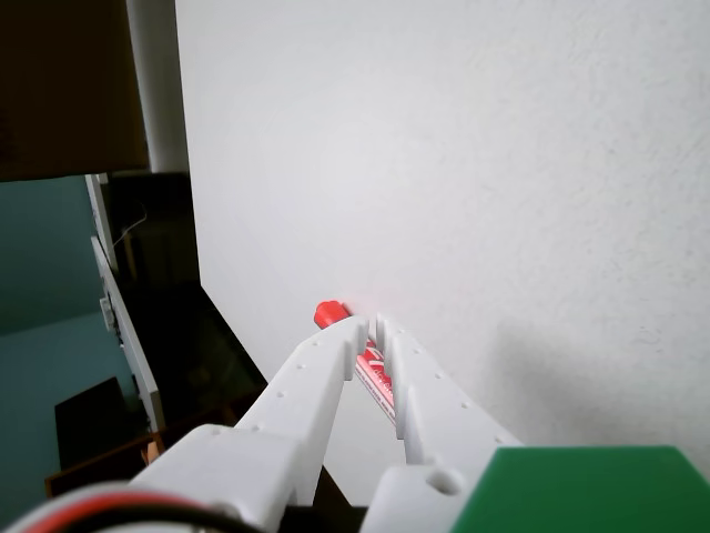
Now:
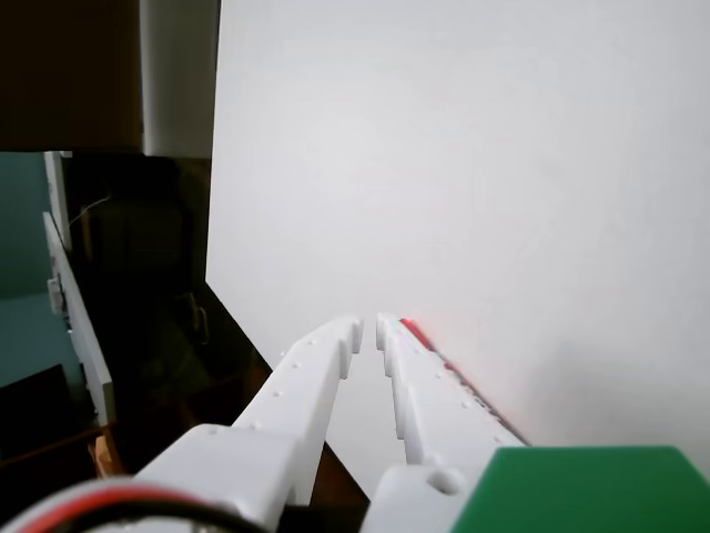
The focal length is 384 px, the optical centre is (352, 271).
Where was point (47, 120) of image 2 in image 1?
[58, 149]
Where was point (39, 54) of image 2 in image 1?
[43, 89]
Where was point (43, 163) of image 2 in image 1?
[87, 191]
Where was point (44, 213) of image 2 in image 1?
[92, 238]
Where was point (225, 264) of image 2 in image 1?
[203, 271]
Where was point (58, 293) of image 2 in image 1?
[109, 311]
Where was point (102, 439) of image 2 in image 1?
[153, 444]
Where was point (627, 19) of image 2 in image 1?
out of view
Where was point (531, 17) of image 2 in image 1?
out of view
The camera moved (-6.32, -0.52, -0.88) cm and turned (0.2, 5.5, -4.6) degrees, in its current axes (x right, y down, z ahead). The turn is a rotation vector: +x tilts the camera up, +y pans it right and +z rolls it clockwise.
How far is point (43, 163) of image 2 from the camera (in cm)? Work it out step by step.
Match in image 1: (87, 191)
Lens distortion: small
With the camera's turn undone = (87, 191) rotated by (-0.2, -5.5, 4.6) degrees = (37, 162)
Shift in x = 37 - 43 = -6 px, too small to triangulate
Depth by eye ≈ 410.7 cm
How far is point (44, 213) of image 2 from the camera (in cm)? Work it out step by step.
Match in image 1: (92, 238)
Lens distortion: small
With the camera's turn undone = (92, 238) rotated by (-0.2, -5.5, 4.6) degrees = (38, 213)
Shift in x = 38 - 44 = -6 px, too small to triangulate
Depth by eye ≈ 424.3 cm
